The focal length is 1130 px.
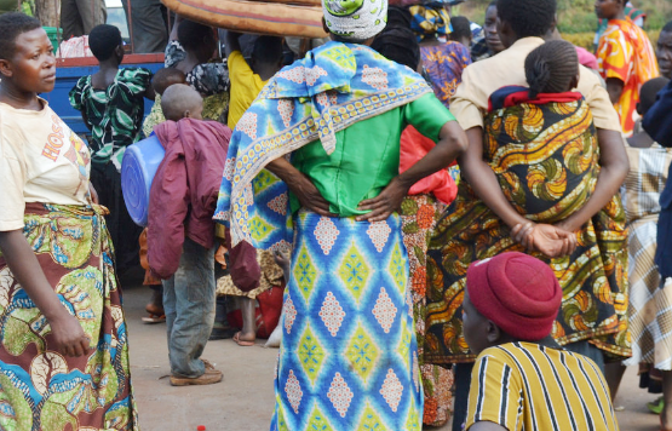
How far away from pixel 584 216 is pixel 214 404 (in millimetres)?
2365

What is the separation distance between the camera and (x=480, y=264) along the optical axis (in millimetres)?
2760

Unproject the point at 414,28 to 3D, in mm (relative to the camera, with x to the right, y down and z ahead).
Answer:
(421, -1004, 6101)

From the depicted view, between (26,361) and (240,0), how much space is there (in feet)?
7.37

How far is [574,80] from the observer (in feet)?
13.0

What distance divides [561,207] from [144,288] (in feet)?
15.4

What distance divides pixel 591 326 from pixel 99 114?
145 inches

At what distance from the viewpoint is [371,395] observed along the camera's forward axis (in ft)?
12.6

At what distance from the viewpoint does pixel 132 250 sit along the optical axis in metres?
7.85

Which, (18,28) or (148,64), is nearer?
(18,28)

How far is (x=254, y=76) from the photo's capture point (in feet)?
19.7

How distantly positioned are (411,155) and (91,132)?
109 inches

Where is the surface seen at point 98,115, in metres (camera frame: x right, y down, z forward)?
(-1.44, -0.61, 6.81)

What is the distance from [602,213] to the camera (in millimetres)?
4206

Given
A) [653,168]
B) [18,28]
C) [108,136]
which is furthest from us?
[108,136]

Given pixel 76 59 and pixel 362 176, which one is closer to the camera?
pixel 362 176

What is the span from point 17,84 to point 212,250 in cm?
239

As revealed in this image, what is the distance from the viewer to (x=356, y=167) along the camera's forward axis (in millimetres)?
3828

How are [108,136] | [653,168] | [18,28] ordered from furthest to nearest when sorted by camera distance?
[108,136] → [653,168] → [18,28]

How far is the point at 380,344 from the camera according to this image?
384 cm

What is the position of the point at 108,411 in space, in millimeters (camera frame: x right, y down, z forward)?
(-809, 695, 3996)

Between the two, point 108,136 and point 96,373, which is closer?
point 96,373

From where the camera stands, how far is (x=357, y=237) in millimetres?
3835
